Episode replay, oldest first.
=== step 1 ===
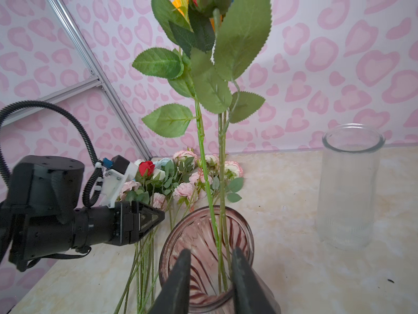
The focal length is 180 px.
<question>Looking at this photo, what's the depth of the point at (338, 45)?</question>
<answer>It's roughly 0.410 m from the lens.</answer>
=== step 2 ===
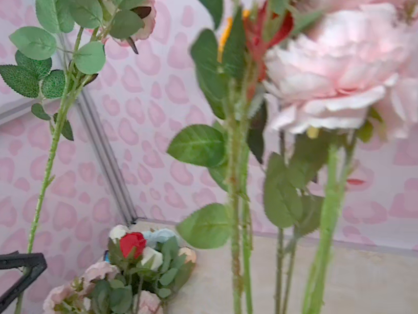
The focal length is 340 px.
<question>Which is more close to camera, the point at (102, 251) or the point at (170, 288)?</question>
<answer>The point at (170, 288) is the nearer one.</answer>
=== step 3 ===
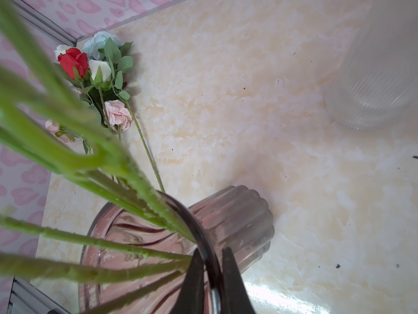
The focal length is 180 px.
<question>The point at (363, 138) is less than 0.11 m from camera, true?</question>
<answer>No.</answer>
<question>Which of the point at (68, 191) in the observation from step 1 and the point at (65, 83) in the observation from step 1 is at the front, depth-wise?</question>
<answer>the point at (68, 191) in the observation from step 1</answer>
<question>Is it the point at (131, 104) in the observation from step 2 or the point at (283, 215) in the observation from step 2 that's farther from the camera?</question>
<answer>Probably the point at (131, 104) in the observation from step 2.</answer>
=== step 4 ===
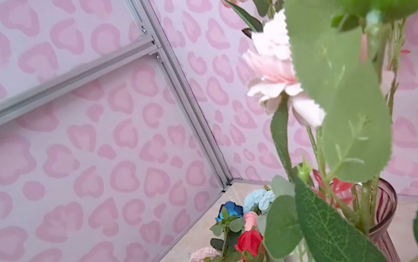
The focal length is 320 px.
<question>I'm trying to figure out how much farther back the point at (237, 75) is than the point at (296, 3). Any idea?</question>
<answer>By about 0.638 m.</answer>
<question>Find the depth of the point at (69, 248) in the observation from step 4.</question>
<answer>0.754 m, roughly.</answer>
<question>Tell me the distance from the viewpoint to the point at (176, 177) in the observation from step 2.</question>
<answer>That's 0.871 m.</answer>
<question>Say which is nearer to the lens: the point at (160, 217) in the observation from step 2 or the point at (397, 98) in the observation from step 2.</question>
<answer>Going with the point at (397, 98) in the observation from step 2.</answer>
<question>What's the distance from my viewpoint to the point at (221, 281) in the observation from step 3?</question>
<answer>Estimated at 0.078 m.</answer>
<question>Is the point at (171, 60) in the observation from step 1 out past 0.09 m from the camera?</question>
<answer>Yes.</answer>
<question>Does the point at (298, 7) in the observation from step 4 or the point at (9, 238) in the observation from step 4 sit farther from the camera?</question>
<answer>the point at (9, 238) in the observation from step 4</answer>
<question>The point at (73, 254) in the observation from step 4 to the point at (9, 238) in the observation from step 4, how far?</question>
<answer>Looks like 0.113 m.</answer>
